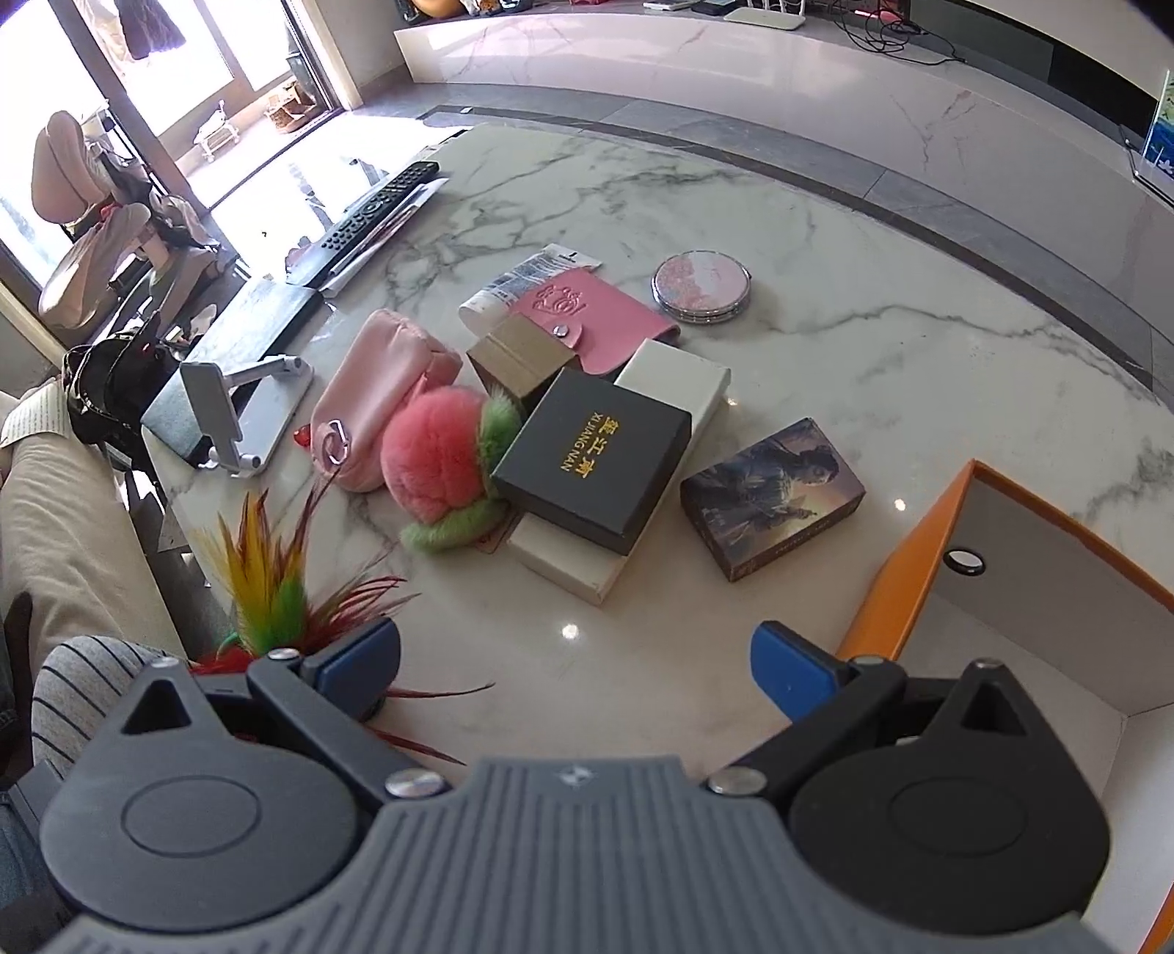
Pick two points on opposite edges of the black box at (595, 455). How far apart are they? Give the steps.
Physical size ≈ 7.2 cm
Opposite edges: (527, 421), (664, 490)
Size in the image = sqrt((664 - 527)^2 + (490 - 421)^2) = 153 px
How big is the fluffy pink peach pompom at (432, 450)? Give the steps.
Physical size ≈ 7.1 cm
Opposite edges: (431, 523), (434, 390)
Size in the image = sqrt((434 - 431)^2 + (523 - 390)^2) = 133 px
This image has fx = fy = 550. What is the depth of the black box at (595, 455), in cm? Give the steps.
Depth = focal length * physical size / size in the image = 550 * 7.2 / 153 = 25.9 cm
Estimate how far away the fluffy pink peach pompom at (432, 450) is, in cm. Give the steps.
Depth = focal length * physical size / size in the image = 550 * 7.1 / 133 = 29.4 cm
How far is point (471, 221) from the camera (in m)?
0.462
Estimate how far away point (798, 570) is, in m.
0.269
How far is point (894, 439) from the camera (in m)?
0.280
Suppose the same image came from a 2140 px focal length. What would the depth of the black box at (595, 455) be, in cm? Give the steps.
Depth = focal length * physical size / size in the image = 2140 * 7.2 / 153 = 100.7 cm
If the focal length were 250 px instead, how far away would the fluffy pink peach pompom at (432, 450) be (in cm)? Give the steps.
Depth = focal length * physical size / size in the image = 250 * 7.1 / 133 = 13.3 cm
